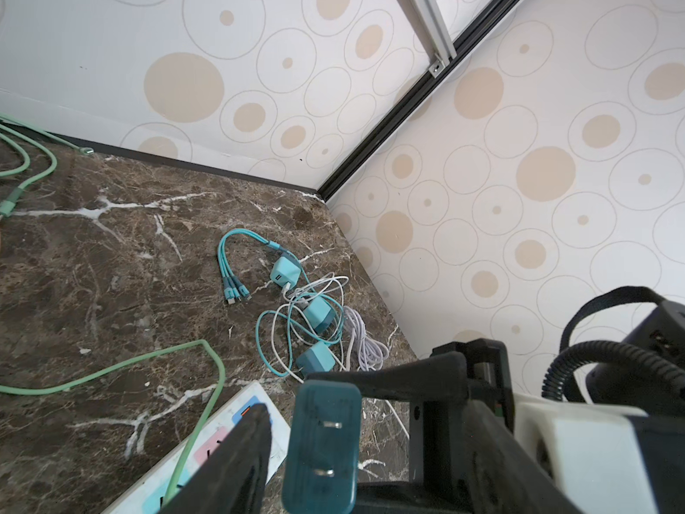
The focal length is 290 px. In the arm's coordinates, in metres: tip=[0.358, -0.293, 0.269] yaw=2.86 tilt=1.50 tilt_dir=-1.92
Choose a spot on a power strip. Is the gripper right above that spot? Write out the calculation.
Power strip: pixel (219, 425)
Going straight down, the gripper lands at: (306, 452)
Offset right in the image ≈ 0.032 m (as if seen from straight overhead; perspective puts the point's pixel left of the landing spot)
Offset up in the image ≈ 0.095 m
Image right, in the arm's axes = (cos(yaw), sin(yaw)) = (cos(2.86), sin(2.86)) = (-0.961, 0.278)
Image up, in the arm's axes = (-sin(yaw), cos(yaw)) = (-0.278, -0.961)
Move = offset right × image right + offset up × image up = 0.032 × (-0.961, 0.278) + 0.095 × (-0.278, -0.961) = (-0.057, -0.082) m
New position = tip + move = (0.358, -0.293) + (-0.057, -0.082) = (0.301, -0.375) m
Distance to move = √((-0.057)² + (-0.082)²) = 0.100 m
Lined up (within 0.02 m)? 0.100 ≥ 0.02, so no
